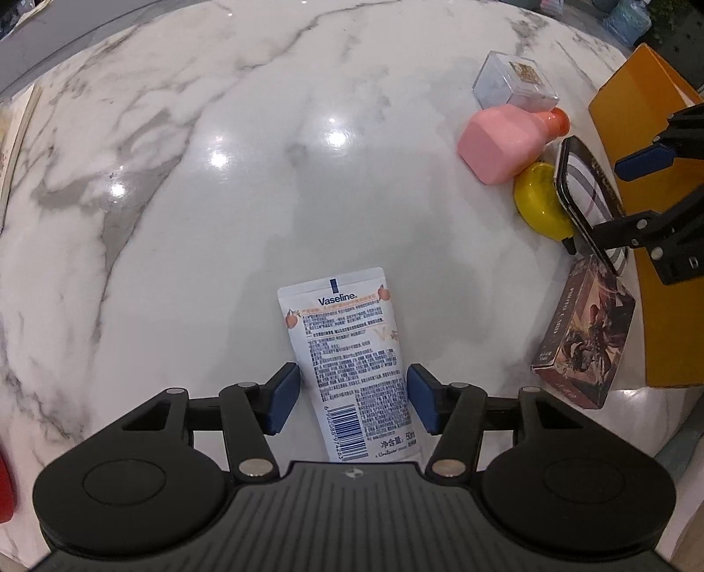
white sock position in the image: White sock not visible
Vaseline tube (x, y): [352, 365]
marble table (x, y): [220, 220]
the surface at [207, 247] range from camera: 17.4 centimetres
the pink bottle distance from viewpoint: 16.4 centimetres
